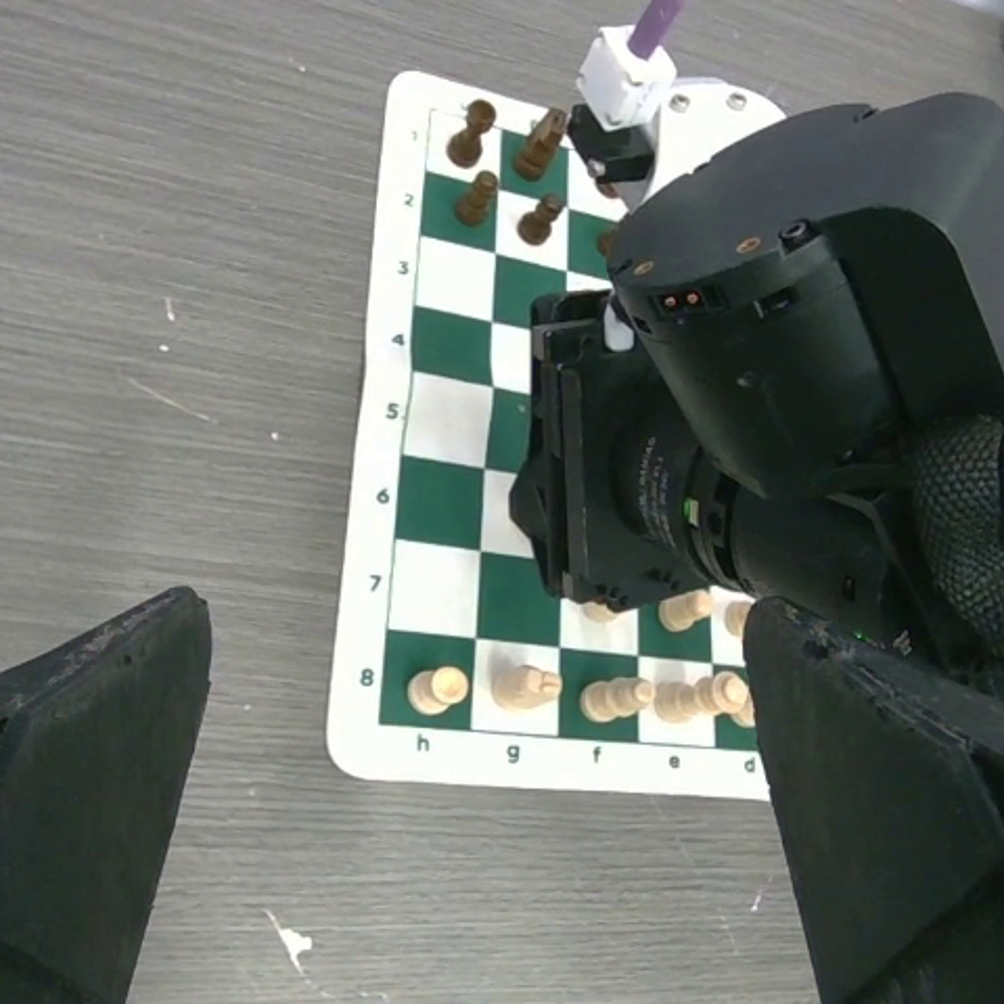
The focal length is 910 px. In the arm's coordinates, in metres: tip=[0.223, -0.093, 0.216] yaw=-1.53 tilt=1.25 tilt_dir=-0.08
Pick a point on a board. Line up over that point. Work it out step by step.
Board: pixel (448, 605)
Going straight down, the gripper lands at: (283, 742)
Gap right in the image ≈ 0.061 m
Gap up in the image ≈ 0.057 m
Image right, in the arm's axes = (cos(yaw), sin(yaw)) = (cos(-1.53), sin(-1.53)) = (0.041, -0.999)
Image up, in the arm's axes = (-sin(yaw), cos(yaw)) = (0.999, 0.041)
Move = gap right × image right + gap up × image up = 0.061 × (0.041, -0.999) + 0.057 × (0.999, 0.041) = (0.059, -0.059) m
Target = tip + move = (0.223, -0.093) + (0.059, -0.059) = (0.282, -0.152) m
Length of the move = √(0.059² + (-0.059)²) = 0.083 m
Already lined up (within 0.02 m)? 0.083 ≥ 0.02, so no
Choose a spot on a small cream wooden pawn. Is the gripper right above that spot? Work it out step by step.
Small cream wooden pawn: pixel (523, 689)
Going straight down, the gripper lands at: (283, 742)
Gap right in the image ≈ 0.082 m
Gap up in the image ≈ 0.020 m
Image right, in the arm's axes = (cos(yaw), sin(yaw)) = (cos(-1.53), sin(-1.53)) = (0.041, -0.999)
Image up, in the arm's axes = (-sin(yaw), cos(yaw)) = (0.999, 0.041)
Move = gap right × image right + gap up × image up = 0.082 × (0.041, -0.999) + 0.020 × (0.999, 0.041) = (0.023, -0.081) m
Target = tip + move = (0.223, -0.093) + (0.023, -0.081) = (0.246, -0.174) m
Length of the move = √(0.023² + (-0.081)²) = 0.084 m
Lined up (within 0.02 m)? 0.084 ≥ 0.02, so no
